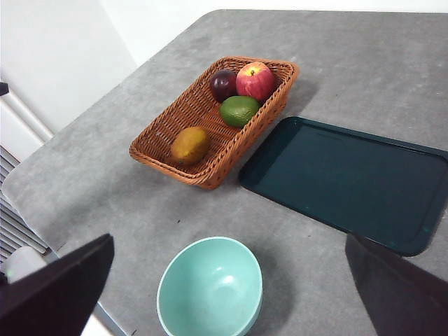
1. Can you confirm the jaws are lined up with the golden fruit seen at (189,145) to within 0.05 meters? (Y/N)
N
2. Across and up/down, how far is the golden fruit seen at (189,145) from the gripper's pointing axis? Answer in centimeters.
left: 6.6 centimeters, then down: 8.0 centimeters
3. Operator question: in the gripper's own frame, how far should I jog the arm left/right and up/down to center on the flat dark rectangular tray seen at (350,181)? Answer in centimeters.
right: 16.5 centimeters, then down: 10.3 centimeters
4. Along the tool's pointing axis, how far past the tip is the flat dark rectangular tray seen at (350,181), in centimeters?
29.3 centimeters
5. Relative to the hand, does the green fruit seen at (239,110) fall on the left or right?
right
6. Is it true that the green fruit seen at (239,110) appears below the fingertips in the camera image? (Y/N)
N
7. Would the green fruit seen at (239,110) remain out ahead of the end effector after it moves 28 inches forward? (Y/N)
N
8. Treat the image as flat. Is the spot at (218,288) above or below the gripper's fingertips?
below
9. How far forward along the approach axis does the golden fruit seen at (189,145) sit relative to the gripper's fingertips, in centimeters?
38.5 centimeters
